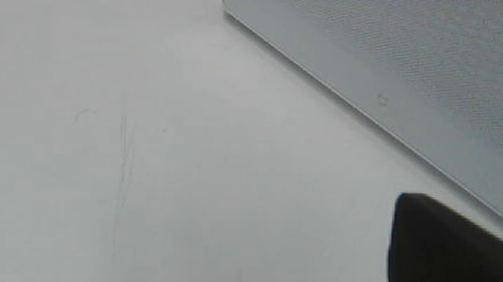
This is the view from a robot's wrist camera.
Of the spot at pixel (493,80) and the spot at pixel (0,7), the spot at pixel (493,80) is higher.
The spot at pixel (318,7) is 7.6cm above the work surface.
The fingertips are 23.9cm off the work surface.
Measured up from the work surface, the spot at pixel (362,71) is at 4.5cm.
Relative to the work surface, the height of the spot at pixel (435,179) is 0.0cm.
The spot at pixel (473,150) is 4.4cm above the work surface.
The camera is 35.1cm above the work surface.
